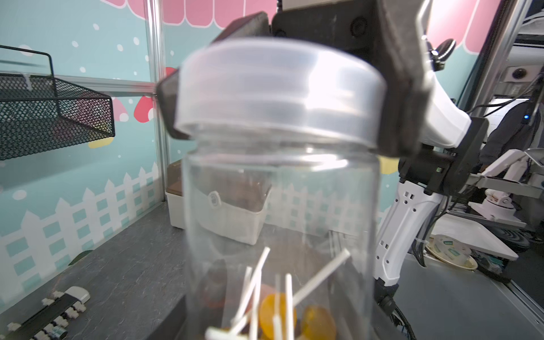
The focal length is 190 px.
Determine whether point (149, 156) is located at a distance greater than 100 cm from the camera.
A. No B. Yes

A.

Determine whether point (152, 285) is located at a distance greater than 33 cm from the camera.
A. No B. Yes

B.

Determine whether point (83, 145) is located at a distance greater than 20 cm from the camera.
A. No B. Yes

B.

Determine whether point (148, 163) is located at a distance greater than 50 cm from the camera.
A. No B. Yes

B.

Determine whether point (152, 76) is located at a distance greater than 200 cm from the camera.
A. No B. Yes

A.

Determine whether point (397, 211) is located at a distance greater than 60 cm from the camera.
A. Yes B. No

B.

